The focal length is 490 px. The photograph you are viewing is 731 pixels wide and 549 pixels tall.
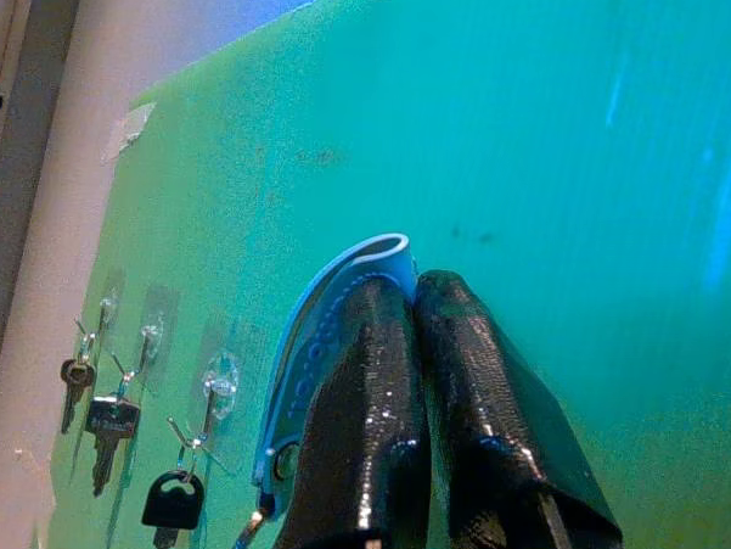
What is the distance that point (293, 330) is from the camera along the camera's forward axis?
10.6 cm

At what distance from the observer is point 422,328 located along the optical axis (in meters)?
0.089

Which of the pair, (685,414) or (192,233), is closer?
(685,414)

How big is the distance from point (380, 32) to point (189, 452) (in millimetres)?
172

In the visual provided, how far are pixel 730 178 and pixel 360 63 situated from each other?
0.368ft

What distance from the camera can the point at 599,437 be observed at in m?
0.084

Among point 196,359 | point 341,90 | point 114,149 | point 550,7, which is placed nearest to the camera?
point 550,7

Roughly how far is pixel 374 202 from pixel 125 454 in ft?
0.677

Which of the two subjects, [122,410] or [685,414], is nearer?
[685,414]

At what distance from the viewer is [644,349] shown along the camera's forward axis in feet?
0.262

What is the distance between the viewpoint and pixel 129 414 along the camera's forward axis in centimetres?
25.8

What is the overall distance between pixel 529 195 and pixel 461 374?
0.048 meters

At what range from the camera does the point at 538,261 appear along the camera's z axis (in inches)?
3.81

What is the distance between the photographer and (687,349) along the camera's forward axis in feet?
0.247

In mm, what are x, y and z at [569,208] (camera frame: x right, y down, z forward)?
(39, -13, 94)

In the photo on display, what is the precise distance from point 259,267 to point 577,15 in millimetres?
128

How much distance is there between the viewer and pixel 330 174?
158 millimetres

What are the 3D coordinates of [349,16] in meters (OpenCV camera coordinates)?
(-0.005, -0.088, 0.167)

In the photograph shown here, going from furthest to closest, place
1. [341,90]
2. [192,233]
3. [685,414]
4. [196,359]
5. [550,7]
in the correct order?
[192,233] → [196,359] → [341,90] → [550,7] → [685,414]

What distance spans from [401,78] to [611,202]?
7.4cm

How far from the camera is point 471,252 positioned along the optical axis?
11.0 centimetres

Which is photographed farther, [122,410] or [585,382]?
[122,410]

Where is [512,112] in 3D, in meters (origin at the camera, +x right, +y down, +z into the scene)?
(0.033, -0.036, 0.108)
